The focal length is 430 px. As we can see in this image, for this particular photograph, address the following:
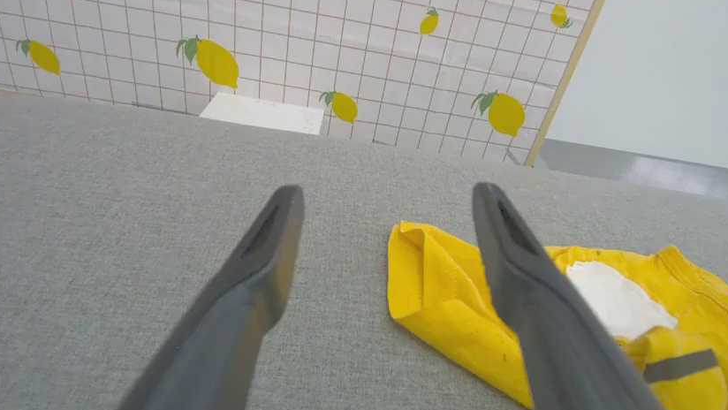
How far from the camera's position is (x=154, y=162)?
0.30 meters

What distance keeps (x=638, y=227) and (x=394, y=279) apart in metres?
0.23

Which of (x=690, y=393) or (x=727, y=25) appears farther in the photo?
(x=727, y=25)

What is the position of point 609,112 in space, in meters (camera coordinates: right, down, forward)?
(0.634, -0.240, 1.079)

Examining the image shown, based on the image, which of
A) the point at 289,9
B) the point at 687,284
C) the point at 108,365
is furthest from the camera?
the point at 289,9

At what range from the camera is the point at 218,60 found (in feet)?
2.69

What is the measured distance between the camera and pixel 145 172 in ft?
0.94

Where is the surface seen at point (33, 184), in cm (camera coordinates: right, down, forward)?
(-20.4, -1.3, 26.3)

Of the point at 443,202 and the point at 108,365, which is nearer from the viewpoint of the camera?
the point at 108,365

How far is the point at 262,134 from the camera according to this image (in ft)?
1.19

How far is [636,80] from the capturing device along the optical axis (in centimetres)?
102.5

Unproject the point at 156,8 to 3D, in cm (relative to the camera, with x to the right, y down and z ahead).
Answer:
(-38.0, -36.1, 75.9)

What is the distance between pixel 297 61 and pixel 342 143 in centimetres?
51.2

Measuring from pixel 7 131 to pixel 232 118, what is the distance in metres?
0.50

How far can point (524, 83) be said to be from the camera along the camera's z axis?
0.84 metres

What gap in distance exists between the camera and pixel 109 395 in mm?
174

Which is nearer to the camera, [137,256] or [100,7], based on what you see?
[137,256]

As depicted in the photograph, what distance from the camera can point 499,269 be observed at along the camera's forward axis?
0.285ft

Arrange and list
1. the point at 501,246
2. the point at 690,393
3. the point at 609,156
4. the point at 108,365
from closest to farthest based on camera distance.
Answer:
the point at 501,246, the point at 690,393, the point at 108,365, the point at 609,156

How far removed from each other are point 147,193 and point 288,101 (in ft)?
2.09

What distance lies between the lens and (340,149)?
0.36 m

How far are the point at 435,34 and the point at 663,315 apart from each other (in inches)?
26.07
